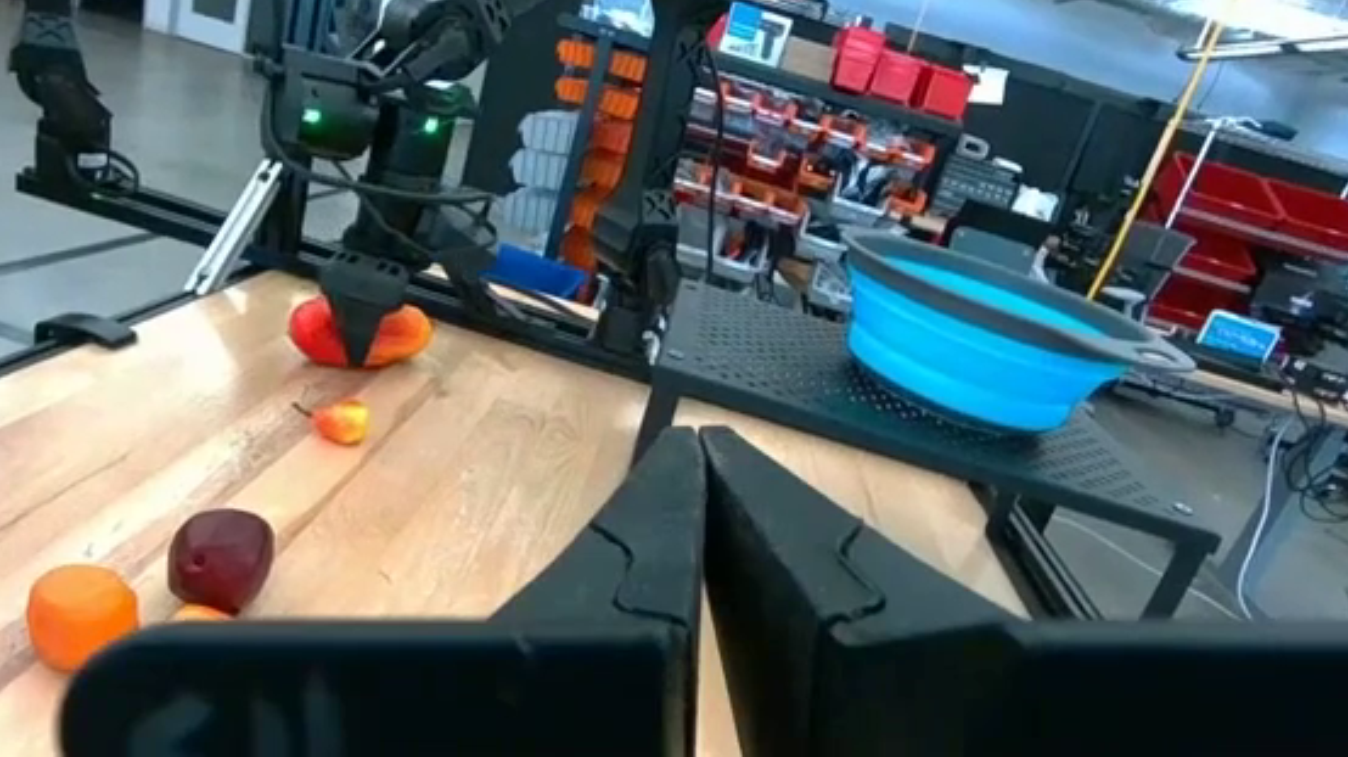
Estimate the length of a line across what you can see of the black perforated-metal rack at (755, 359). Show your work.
Real size: about 34.0 cm
Opposite edges: (659, 359), (1219, 543)
Size in pixels = sqrt((1219 - 659)^2 + (543 - 359)^2) = 589 px
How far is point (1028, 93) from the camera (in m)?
4.63
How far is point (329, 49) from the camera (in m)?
0.78
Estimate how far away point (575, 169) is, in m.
3.30
